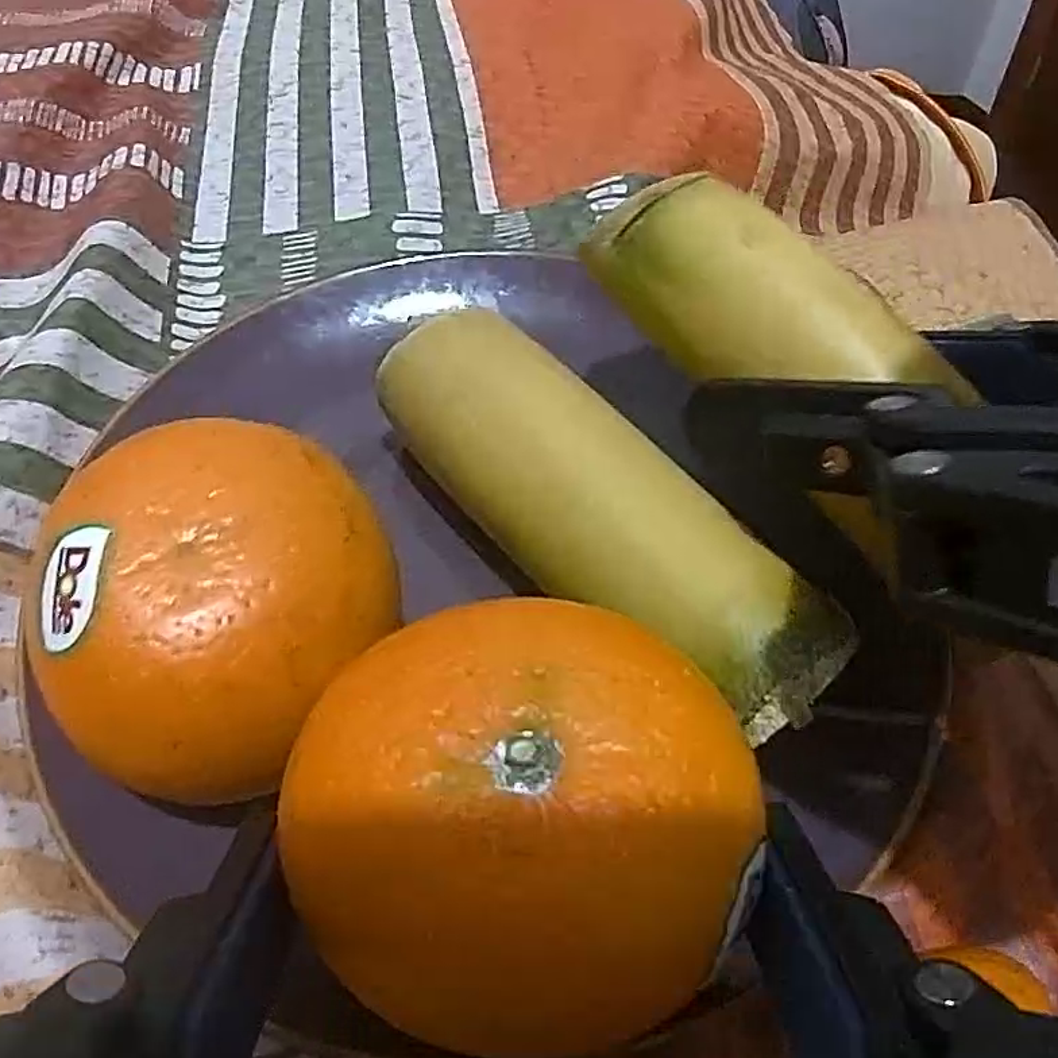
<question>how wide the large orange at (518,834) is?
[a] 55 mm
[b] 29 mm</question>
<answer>a</answer>
